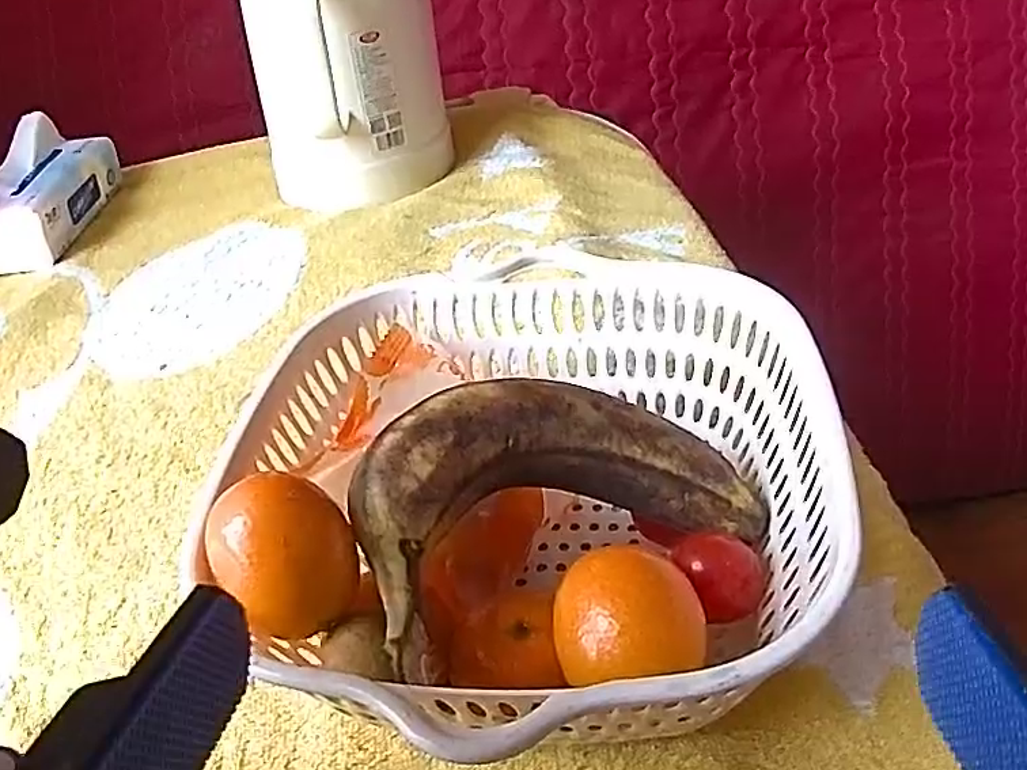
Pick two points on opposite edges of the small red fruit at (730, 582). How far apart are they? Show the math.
Real size ≈ 2.6 cm
Opposite edges: (701, 533), (749, 615)
Size in pixels = √((749 − 701)² + (615 − 533)²) = 95 px
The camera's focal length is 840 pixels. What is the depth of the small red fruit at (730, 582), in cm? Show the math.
Depth = focal length × real size / size in pixels = 840 × 2.6 / 95 = 23.0 cm
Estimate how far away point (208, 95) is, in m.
0.962
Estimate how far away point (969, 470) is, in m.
1.179
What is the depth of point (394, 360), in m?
0.275
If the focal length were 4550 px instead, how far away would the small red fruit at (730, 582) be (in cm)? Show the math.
Depth = focal length × real size / size in pixels = 4550 × 2.6 / 95 = 124.5 cm
